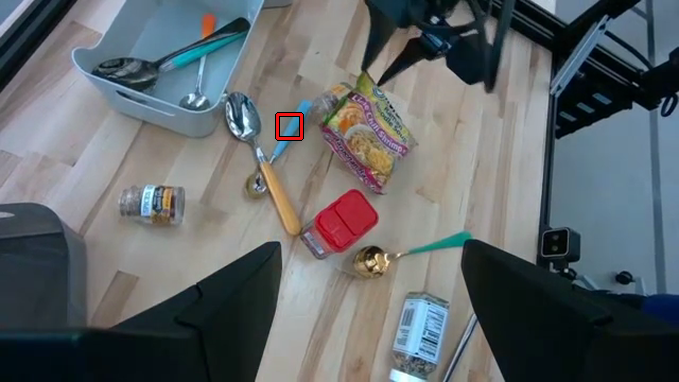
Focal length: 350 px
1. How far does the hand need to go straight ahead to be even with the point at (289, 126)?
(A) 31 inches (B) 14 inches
B
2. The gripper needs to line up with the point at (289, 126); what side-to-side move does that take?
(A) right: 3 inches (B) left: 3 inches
B
